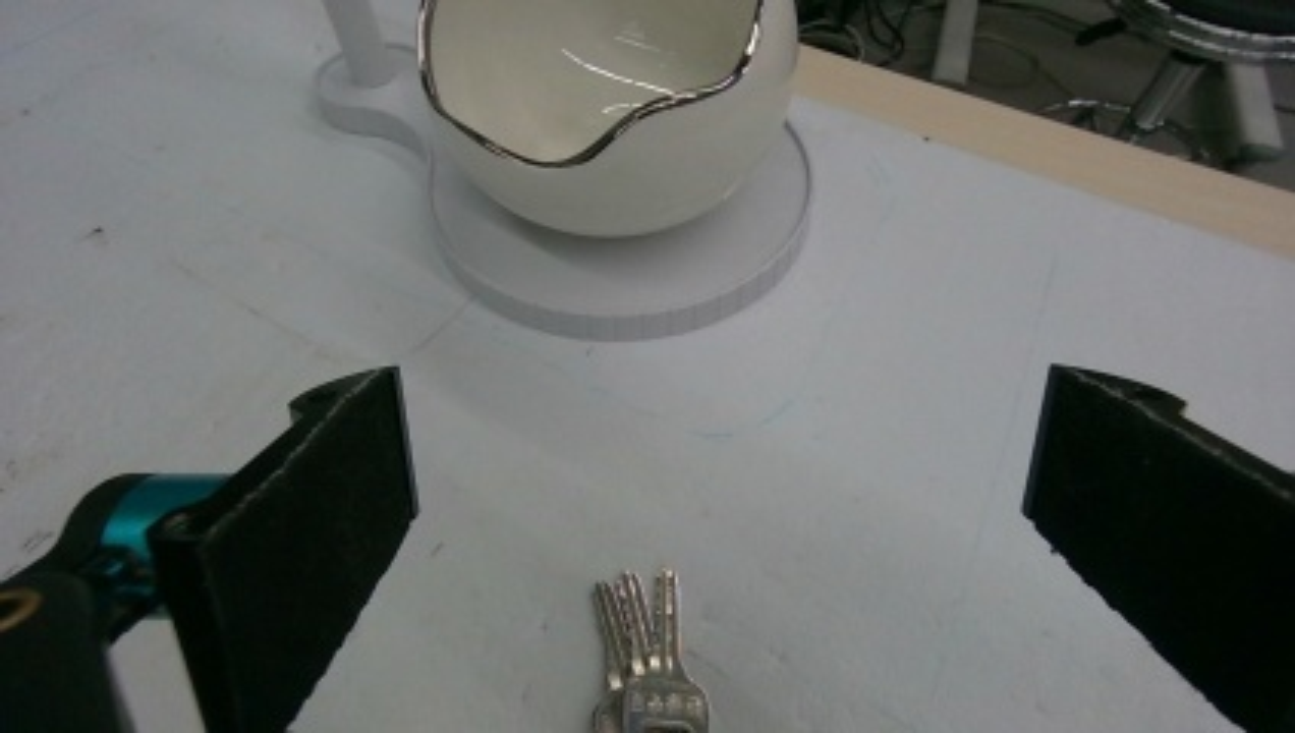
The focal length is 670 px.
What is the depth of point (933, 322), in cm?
26.1
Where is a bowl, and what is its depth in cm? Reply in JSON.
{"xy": [609, 99], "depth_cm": 28.9}
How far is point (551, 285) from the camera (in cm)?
25.2
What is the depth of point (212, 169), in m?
0.312
